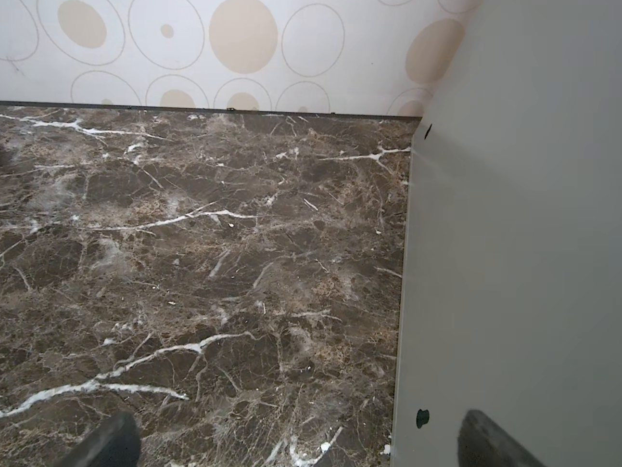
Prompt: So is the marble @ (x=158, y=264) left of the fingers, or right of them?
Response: The marble @ (x=158, y=264)? left.

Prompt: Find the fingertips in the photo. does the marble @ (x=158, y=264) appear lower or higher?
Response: The marble @ (x=158, y=264) is higher in the photo.

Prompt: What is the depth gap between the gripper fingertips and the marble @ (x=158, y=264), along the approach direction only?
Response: Around 27.6cm to go.

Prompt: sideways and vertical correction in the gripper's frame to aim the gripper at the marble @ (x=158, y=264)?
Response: Move the gripper 16.0cm left and 10.2cm down.

